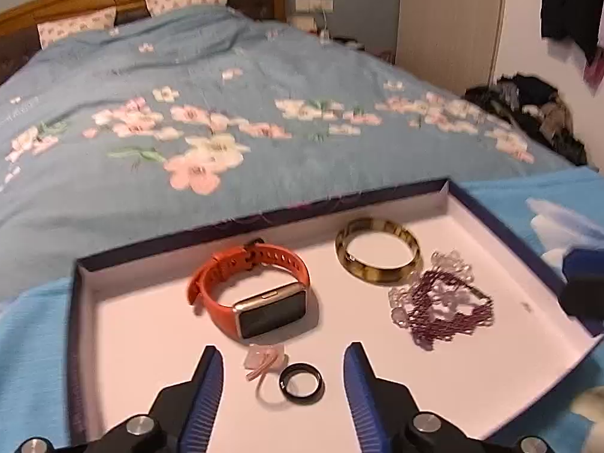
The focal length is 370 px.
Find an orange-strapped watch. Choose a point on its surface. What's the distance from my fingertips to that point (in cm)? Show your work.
Where the fingertips would meet: pixel (281, 357), depth ≈ 13.1 cm
Orange-strapped watch: pixel (276, 308), depth ≈ 20.2 cm
Ahead = object depth − fingertip depth = 20.2 − 13.1 = 7.1 cm
Right of the fingertips ≈ -0.3 cm
Down from the fingertips ≈ -0.9 cm
Total distance = √(ahead² + right² + down²) = √(7.1² + (-0.3)² + (-0.9)²) = 7.2 cm
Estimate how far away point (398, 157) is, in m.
0.55
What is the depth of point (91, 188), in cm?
41.6
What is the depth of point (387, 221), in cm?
27.5
